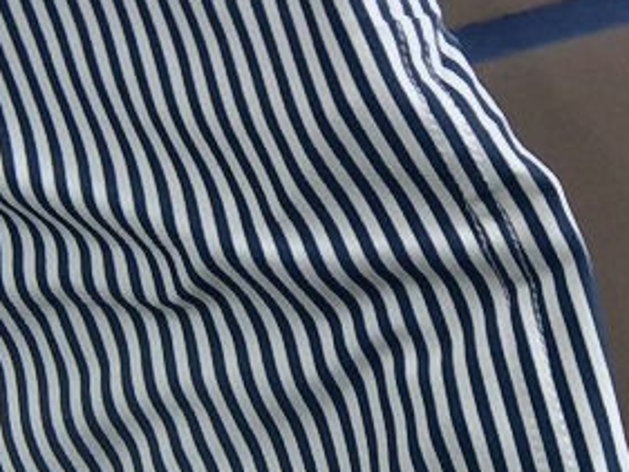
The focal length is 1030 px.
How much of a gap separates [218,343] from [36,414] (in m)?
0.05

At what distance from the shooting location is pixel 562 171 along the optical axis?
254 millimetres

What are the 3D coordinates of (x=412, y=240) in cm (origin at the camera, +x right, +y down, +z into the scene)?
(2.4, 0.1, 24.9)

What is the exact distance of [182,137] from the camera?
0.879 ft

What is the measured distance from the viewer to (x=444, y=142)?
0.798 ft

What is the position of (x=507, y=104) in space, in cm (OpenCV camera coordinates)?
(4.8, -3.3, 25.7)

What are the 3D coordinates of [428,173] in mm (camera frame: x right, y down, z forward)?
(27, -15, 246)

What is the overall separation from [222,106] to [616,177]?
99mm

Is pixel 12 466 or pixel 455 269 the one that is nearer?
pixel 455 269

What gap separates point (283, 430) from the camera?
0.860 ft

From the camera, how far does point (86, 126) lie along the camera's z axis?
277 millimetres

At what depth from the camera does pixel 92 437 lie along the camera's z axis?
271 mm

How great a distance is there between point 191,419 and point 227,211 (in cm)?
5.4

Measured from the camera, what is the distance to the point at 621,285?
24.9cm

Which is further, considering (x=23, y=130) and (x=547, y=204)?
(x=23, y=130)

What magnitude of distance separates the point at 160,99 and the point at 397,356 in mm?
89

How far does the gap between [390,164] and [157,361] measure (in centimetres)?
8.0

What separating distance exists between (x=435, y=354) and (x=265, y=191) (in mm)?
59

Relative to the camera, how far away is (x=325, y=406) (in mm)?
259

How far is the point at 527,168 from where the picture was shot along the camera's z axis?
24.2 cm
